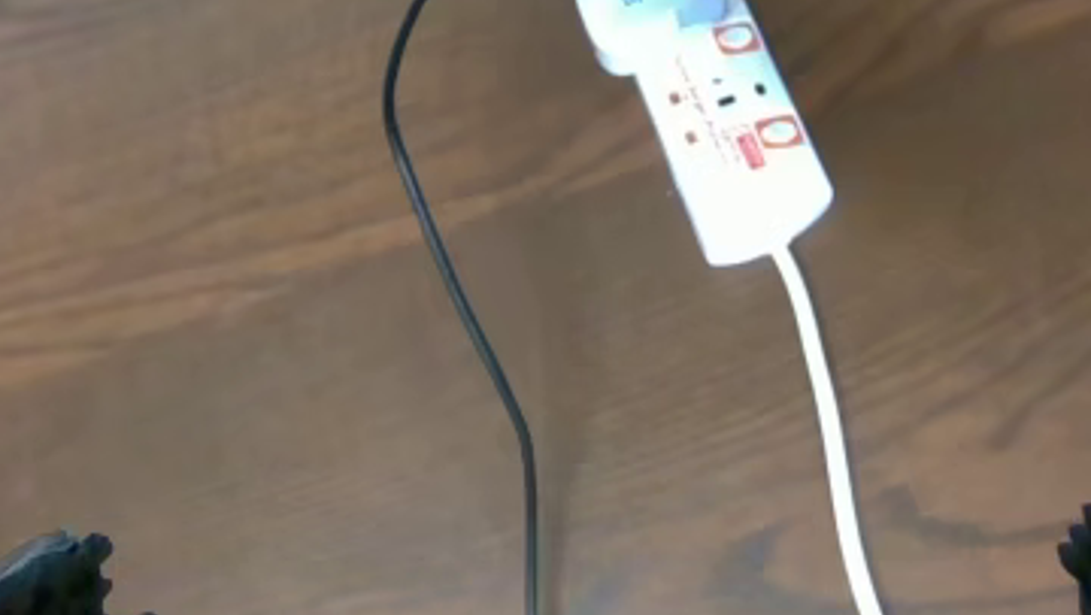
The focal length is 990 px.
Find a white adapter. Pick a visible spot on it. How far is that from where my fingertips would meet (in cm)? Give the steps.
Where the fingertips would meet: pixel (559, 589), depth ≈ 9.5 cm
White adapter: pixel (674, 31), depth ≈ 46.7 cm
Forward = object depth - fingertip depth = 46.7 - 9.5 = 37.2 cm
Right of the fingertips ≈ 5.4 cm
Down from the fingertips ≈ -12.8 cm
Distance = sqrt(forward^2 + right^2 + down^2) = sqrt(37.2^2 + 5.4^2 + (-12.8)^2) = 39.7 cm
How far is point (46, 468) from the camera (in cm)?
49.4
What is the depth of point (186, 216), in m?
0.528
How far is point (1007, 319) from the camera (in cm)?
44.2
